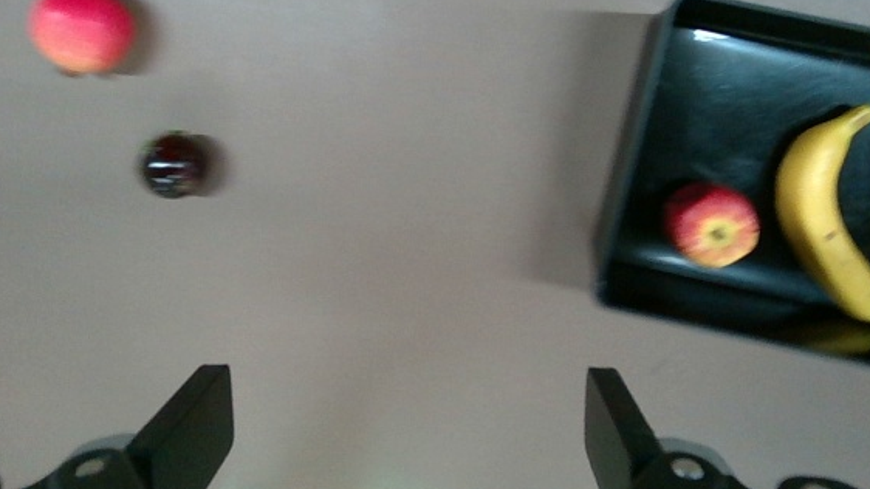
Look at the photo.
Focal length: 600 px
[request] If you stood in front of the camera facing into its lens, which hand would be on the side of the apple at pixel (711, 225): right or left?
[reply] left
[request] Does dragging the apple at pixel (711, 225) rightward take it away from the middle of the image?
[reply] yes
